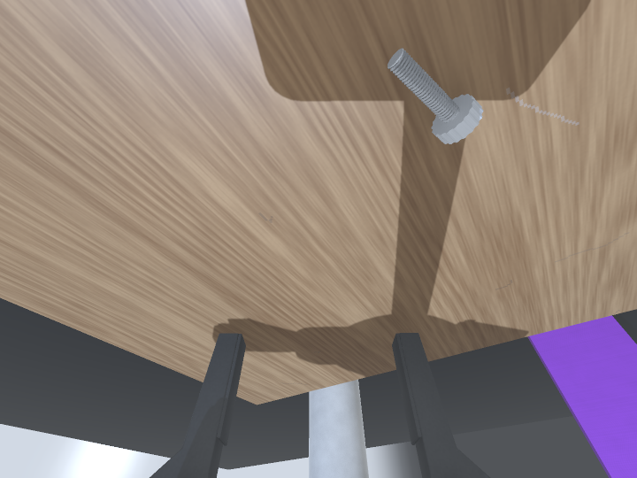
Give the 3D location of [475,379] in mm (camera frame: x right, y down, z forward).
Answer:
(1256, 1121, 2326)

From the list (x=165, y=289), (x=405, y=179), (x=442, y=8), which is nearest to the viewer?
(x=442, y=8)

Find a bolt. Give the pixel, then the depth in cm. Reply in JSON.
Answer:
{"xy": [448, 111], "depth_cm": 5.9}

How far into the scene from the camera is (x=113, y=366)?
6.745ft

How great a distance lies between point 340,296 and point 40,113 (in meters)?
0.098

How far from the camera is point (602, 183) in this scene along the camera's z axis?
0.079m

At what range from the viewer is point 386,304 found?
0.383 feet

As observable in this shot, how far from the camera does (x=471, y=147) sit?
71 mm

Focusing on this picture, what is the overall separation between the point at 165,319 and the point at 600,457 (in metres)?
1.659

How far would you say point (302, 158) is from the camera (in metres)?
0.072

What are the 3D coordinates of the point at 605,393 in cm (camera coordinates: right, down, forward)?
(115.8, 62.3, 117.3)

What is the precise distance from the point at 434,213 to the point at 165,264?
0.088 metres

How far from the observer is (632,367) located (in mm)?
1177

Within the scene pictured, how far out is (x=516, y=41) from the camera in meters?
0.056

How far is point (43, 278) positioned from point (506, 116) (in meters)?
0.150

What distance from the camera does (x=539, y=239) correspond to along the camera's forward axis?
93mm

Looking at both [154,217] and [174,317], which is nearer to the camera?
[154,217]
